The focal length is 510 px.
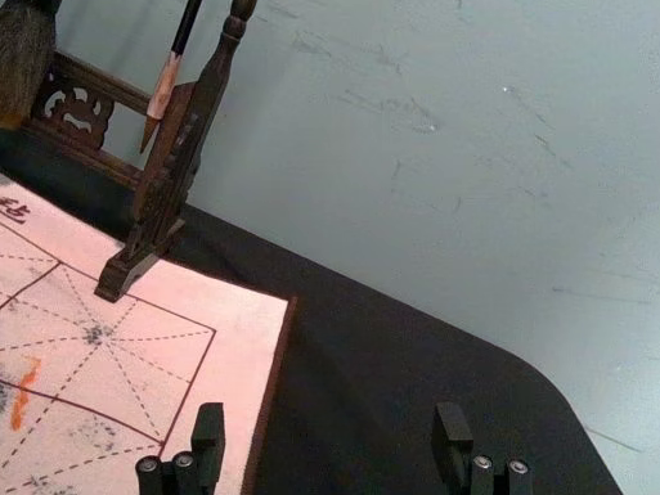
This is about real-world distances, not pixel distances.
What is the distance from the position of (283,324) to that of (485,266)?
0.731 ft

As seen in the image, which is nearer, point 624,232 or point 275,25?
point 275,25

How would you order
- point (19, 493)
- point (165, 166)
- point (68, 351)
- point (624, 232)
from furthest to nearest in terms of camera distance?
point (624, 232)
point (165, 166)
point (68, 351)
point (19, 493)

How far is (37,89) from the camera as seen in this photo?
0.931ft

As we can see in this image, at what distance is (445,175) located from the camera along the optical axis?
1.443 ft

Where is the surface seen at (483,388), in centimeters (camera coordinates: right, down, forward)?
(12.3, 11.4, 41.0)

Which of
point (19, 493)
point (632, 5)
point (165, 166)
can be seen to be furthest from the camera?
point (632, 5)

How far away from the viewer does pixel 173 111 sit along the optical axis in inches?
11.41

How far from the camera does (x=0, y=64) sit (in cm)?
26.3

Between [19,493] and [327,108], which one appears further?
[327,108]

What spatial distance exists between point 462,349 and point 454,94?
21.9 cm

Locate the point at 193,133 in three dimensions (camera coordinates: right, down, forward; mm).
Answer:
(-79, -66, 289)

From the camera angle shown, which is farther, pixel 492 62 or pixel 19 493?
pixel 492 62

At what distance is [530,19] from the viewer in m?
0.39

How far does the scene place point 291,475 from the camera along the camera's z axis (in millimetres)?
242

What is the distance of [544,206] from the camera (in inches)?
17.68

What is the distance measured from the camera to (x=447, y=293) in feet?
1.58

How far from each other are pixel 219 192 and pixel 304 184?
7.5 centimetres

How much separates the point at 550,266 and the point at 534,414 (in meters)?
0.14

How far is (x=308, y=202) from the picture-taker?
450mm

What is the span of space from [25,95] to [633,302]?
51.8cm

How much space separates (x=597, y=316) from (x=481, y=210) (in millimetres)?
161

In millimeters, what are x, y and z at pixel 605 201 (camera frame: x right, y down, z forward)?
(237, -40, 446)
